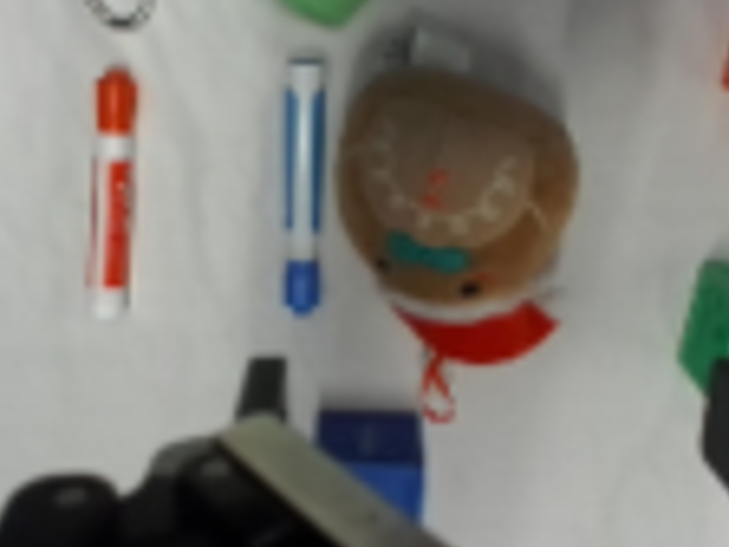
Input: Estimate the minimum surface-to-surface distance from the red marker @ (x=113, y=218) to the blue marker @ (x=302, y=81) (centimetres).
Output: ~7.2 centimeters
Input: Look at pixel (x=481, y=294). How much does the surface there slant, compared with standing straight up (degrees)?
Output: ~65 deg
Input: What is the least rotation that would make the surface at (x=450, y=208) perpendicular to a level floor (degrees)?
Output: ~85 deg
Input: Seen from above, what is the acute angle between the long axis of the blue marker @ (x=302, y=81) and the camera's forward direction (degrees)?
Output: ~1 deg
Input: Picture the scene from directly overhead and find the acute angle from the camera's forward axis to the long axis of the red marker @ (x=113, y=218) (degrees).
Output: ~7 deg
